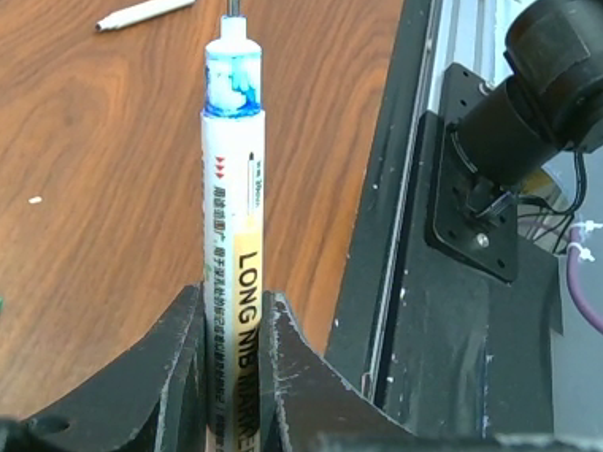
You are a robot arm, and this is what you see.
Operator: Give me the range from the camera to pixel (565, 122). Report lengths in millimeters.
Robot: About 379 mm from the camera.
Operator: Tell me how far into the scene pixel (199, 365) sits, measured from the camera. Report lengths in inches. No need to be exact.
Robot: Approximately 4 in.
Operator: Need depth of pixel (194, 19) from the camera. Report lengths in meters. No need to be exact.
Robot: It's 0.40 m away.
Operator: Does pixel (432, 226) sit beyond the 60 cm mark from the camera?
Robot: nope
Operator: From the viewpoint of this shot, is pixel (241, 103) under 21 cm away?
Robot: yep
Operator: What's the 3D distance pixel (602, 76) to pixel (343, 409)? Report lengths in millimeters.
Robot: 326 mm
